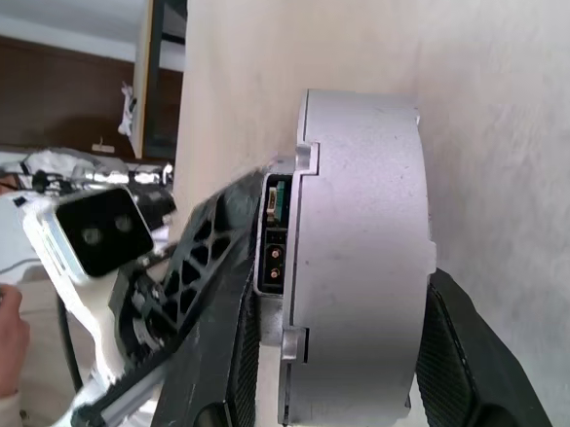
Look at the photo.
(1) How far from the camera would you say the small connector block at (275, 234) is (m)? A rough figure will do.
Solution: 0.09 m
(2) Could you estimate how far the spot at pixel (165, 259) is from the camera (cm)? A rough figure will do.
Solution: 18 cm
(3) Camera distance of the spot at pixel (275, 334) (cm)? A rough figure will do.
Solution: 9 cm
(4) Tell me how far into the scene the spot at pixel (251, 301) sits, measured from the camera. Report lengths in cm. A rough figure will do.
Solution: 8 cm
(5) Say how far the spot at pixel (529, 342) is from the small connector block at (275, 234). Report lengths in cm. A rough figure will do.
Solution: 8 cm
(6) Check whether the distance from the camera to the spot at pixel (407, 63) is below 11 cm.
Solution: No
